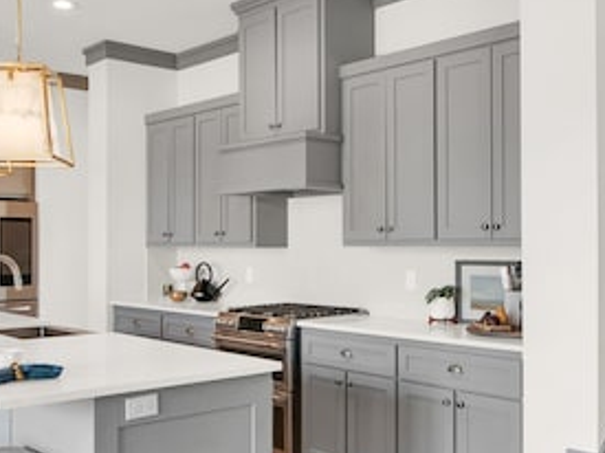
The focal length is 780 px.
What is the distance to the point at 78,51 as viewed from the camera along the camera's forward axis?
6532mm

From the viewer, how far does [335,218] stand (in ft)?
16.9

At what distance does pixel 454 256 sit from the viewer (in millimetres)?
4380

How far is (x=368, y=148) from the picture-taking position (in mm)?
4542

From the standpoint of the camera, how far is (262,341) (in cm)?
460

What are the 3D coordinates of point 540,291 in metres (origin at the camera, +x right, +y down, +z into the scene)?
(0.99, 0.27, 3.20)

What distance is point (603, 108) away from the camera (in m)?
3.06

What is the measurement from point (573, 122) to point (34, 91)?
2.06 metres

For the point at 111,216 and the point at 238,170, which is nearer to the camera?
the point at 238,170

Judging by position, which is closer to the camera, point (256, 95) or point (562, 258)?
point (562, 258)

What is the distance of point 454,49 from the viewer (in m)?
4.03

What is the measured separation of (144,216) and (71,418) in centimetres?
413

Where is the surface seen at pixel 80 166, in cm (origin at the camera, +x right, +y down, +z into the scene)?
(-210, -57, 754)

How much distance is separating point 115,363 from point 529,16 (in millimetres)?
2166

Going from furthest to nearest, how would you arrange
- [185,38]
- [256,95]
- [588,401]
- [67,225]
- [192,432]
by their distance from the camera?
[67,225]
[185,38]
[256,95]
[588,401]
[192,432]

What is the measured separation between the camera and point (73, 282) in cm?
746

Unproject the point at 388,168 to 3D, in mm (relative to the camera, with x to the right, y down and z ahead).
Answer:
(488, -328, 4413)

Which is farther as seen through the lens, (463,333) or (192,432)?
(463,333)

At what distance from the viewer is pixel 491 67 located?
12.6 feet

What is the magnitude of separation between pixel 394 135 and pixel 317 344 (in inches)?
48.7

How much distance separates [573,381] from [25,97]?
236 cm

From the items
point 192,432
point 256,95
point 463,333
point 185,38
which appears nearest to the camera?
point 192,432

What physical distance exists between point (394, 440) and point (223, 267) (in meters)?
2.66
